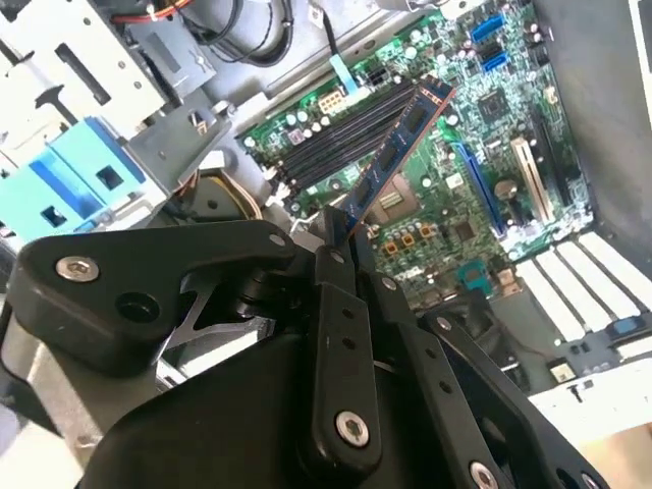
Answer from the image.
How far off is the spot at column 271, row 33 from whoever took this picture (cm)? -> The depth is 31.6cm.
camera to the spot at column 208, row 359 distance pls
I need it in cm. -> It's roughly 28.3cm from the lens.
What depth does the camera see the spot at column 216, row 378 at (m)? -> 0.068m from the camera.
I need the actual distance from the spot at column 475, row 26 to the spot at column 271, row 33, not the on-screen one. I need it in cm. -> It comes to 15.6cm.
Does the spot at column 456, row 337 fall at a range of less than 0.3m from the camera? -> Yes.
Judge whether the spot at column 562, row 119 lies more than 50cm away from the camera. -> No.
